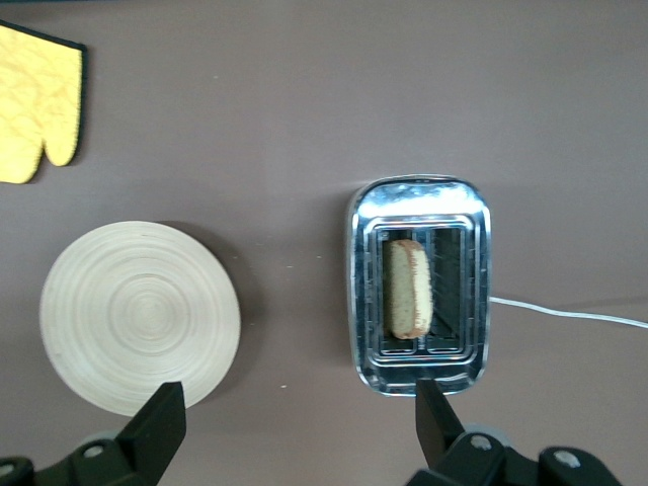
Q1. The toaster lands on which side, left or right, if the image is flipped side-to-side?
A1. left

Q2. If the toaster were pushed a little toward the right edge of the frame, would it get farther from the centre?
A2. yes

Q3. Would it be wrong to say the gripper is to the right of the toast in the wrist camera image?
A3. yes

